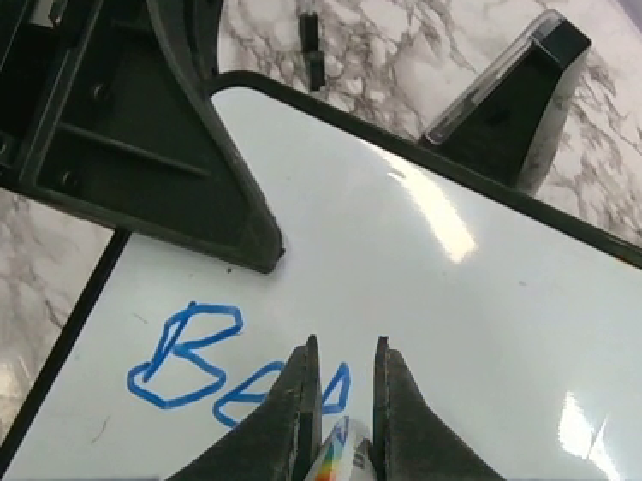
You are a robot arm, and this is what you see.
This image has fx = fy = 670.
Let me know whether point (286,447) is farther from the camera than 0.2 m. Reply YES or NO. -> NO
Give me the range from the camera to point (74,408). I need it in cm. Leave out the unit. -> 22.4
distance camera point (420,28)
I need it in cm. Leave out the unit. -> 68.3
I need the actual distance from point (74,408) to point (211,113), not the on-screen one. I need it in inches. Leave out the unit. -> 4.1
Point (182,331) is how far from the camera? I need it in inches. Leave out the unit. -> 8.7
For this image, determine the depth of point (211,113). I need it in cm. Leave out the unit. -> 21.9
